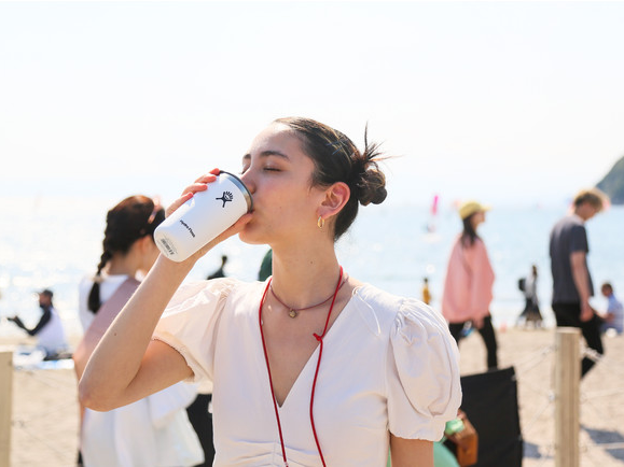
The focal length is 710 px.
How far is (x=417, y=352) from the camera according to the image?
1773 millimetres

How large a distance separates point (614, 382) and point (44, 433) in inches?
276

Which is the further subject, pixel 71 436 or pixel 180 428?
pixel 71 436

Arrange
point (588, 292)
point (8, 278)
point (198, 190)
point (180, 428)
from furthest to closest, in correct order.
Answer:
point (8, 278)
point (588, 292)
point (180, 428)
point (198, 190)

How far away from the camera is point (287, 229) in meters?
1.87

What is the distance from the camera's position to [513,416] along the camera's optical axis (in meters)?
4.84

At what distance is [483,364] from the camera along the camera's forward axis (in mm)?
10928

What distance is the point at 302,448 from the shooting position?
1.77 meters

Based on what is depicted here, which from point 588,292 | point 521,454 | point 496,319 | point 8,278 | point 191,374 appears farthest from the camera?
point 8,278

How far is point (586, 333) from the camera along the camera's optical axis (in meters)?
7.00

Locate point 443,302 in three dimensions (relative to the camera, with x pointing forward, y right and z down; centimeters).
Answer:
(751, 138, 73)

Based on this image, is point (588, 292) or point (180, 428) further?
point (588, 292)

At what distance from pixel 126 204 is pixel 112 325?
1947 mm

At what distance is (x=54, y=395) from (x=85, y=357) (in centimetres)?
681

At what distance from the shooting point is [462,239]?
7.50 meters

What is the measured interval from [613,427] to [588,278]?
1578 mm

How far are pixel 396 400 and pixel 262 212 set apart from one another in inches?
22.7

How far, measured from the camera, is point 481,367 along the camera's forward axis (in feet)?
35.1

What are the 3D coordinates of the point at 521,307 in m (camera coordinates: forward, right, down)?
(30.54, 8.97, 3.17)

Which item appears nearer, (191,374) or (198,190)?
(198,190)

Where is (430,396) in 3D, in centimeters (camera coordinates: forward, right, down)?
(176, 29, 40)

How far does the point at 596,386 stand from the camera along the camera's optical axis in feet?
29.9

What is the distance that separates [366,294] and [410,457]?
0.43 m
